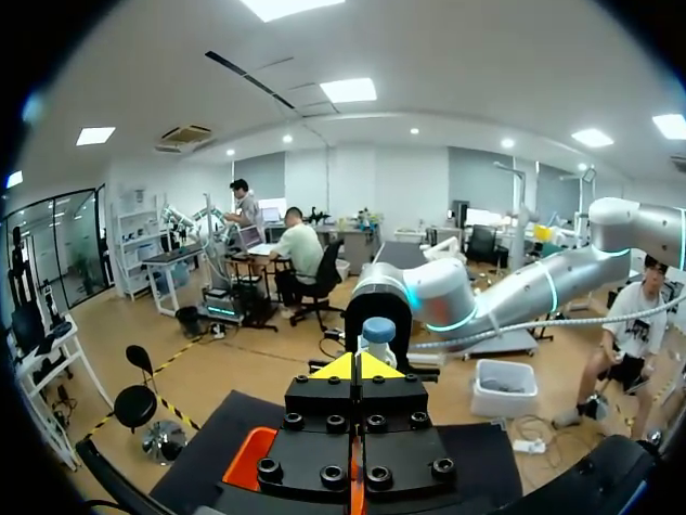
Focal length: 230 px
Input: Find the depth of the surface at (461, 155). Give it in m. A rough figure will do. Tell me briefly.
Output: Looks like 4.2 metres.
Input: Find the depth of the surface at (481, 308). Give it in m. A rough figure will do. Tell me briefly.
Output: Looks like 0.3 metres.
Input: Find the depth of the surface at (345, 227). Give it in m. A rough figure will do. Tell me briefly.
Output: Looks like 3.6 metres.
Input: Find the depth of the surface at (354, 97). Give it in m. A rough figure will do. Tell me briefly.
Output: Looks like 2.4 metres.
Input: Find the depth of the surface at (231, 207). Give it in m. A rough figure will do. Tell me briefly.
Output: Looks like 5.8 metres.
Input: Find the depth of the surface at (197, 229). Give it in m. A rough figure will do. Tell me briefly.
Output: Looks like 2.1 metres.
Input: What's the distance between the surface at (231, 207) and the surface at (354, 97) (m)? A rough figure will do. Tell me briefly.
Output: Estimated: 4.8 metres.
